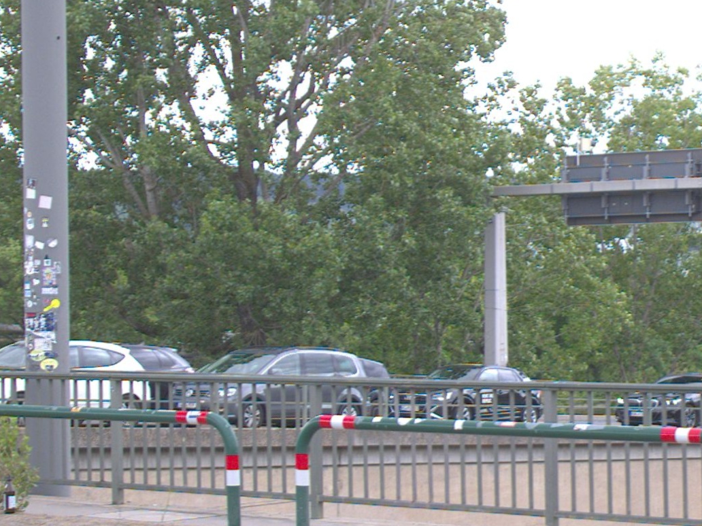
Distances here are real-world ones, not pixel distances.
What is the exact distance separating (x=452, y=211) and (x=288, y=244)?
5.91m

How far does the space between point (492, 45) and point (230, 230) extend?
30.6ft

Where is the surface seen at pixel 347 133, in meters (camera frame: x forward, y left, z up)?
(61.84, 0.09, 3.41)

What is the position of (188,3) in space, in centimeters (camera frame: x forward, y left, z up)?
(6063, 419, 667)

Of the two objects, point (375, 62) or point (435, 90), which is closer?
point (435, 90)

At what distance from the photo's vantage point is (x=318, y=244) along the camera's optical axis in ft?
204

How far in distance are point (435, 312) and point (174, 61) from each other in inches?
401

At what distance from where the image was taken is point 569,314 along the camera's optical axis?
250 feet

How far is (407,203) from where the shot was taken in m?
65.1

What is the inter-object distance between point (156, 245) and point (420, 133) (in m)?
10.1

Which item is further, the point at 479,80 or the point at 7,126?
the point at 7,126

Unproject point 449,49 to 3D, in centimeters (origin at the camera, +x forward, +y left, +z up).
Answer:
(6167, -260, 560)

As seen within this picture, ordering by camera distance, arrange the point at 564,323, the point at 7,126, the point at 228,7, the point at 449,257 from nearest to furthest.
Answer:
1. the point at 228,7
2. the point at 449,257
3. the point at 7,126
4. the point at 564,323

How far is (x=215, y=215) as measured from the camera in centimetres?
6715

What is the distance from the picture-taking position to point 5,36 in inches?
2489

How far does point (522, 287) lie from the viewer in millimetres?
67364

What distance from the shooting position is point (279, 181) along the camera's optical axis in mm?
69940

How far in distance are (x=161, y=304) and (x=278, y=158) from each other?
5.31m

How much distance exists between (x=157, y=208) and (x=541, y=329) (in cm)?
1332

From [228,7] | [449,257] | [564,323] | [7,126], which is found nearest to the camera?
[228,7]

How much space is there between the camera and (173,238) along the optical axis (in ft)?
202

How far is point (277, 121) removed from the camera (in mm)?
63315
